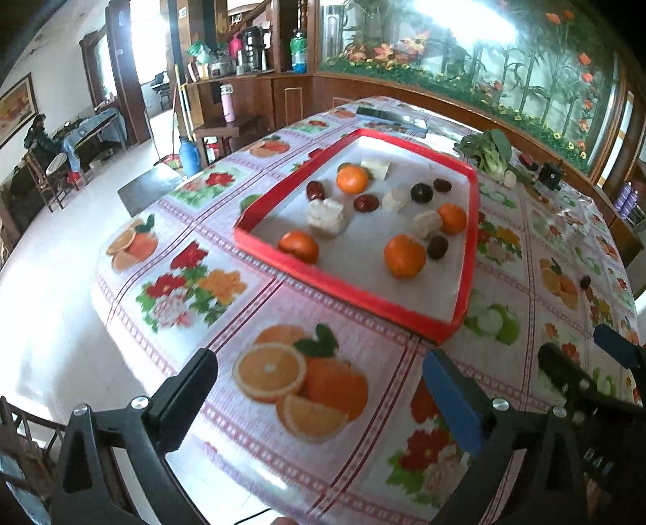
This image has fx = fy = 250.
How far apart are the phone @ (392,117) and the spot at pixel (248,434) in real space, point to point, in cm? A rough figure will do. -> The spot at pixel (248,434) lies at a distance from the phone @ (392,117) of about 61 centimetres.
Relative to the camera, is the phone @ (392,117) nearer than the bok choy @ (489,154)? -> No.
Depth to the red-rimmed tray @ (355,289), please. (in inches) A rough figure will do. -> Relative to the camera, the red-rimmed tray @ (355,289) sits at a depth of 7 inches.
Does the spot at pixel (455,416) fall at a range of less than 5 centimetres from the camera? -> No.
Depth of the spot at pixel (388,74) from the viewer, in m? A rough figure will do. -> The spot at pixel (388,74) sits 0.96 metres from the camera.
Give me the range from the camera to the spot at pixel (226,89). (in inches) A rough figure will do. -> The z-distance from the camera to the spot at pixel (226,89) is 41 inches.
